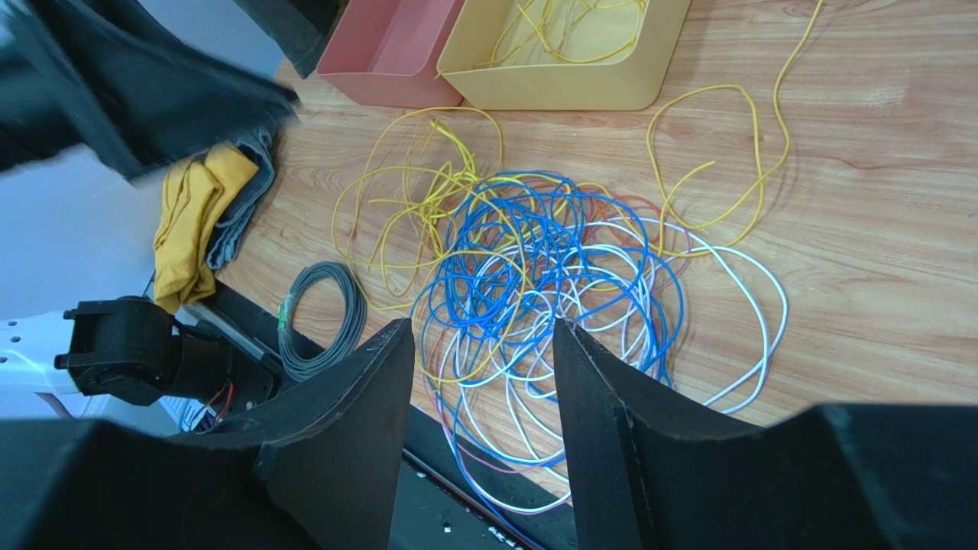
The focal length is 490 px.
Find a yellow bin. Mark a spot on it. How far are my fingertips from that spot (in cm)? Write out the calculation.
Where the fingertips would meet: at (480, 330), depth ≈ 14.9 cm
Yellow bin: at (535, 82), depth ≈ 37.9 cm
Forward = object depth - fingertip depth = 37.9 - 14.9 = 23.0 cm
Right of the fingertips ≈ 4.1 cm
Down from the fingertips ≈ -16.4 cm
Distance = √(forward² + right² + down²) = √(23.0² + 4.1² + (-16.4)²) = 28.5 cm
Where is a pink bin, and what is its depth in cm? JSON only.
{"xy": [382, 52], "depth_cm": 59.3}
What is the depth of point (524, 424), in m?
0.339
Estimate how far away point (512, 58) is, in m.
0.464
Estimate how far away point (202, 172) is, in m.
0.611
